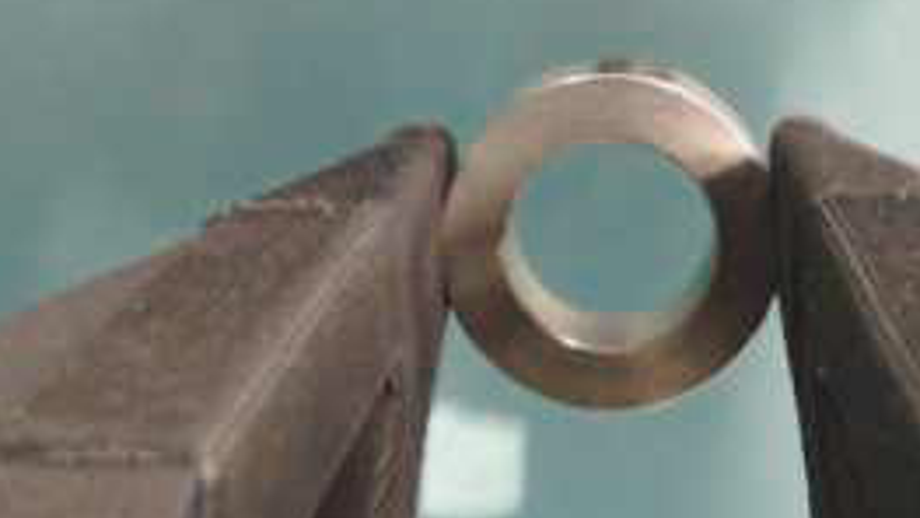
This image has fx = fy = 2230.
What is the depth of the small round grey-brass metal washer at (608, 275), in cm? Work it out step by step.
Actual size: about 2.5 cm
Opposite edges: (608, 64), (608, 407)
Size in the image = 407 - 64 = 343 px
Depth = focal length * actual size / size in the image = 2230 * 2.5 / 343 = 16.3 cm
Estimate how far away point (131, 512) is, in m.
0.081
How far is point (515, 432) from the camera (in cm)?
25.6
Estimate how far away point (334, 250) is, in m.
0.119
